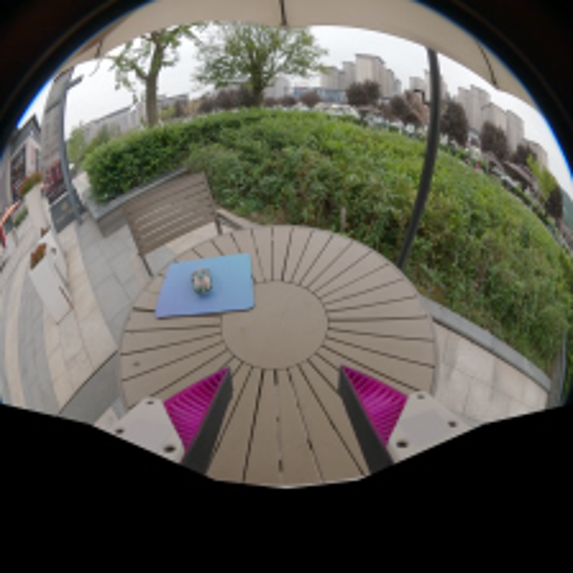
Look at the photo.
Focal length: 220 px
As for pixel [157, 180] and pixel [356, 287], the farther away is pixel [157, 180].
Pixel [226, 349] sits 0.45m from the camera.
As far as I can tell, pixel [315, 190] is 1.91m from the camera.
Of pixel [349, 425] and pixel [259, 149], the shallower in depth is pixel [349, 425].
